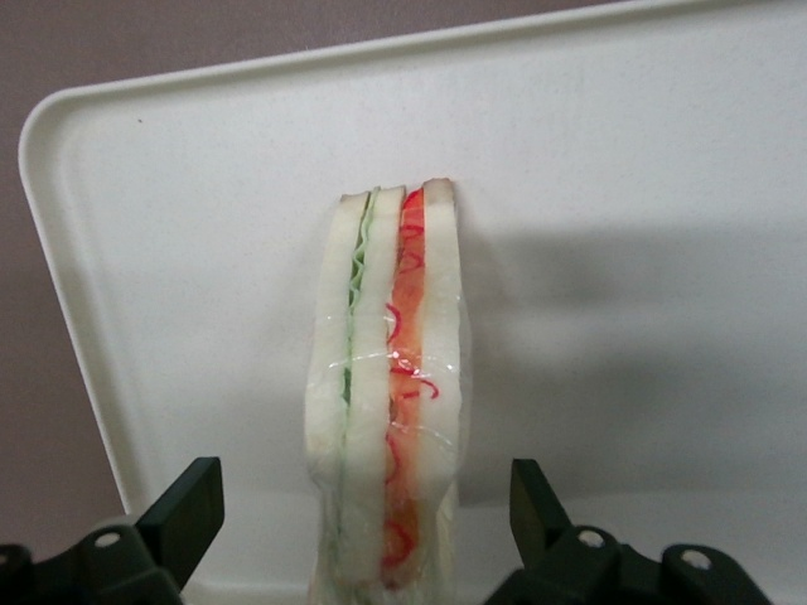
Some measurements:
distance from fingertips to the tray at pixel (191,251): 127 mm
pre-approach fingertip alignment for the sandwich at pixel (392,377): 8 mm right; 35 mm up
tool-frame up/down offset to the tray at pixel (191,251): 68 mm up
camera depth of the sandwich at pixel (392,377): 143 mm
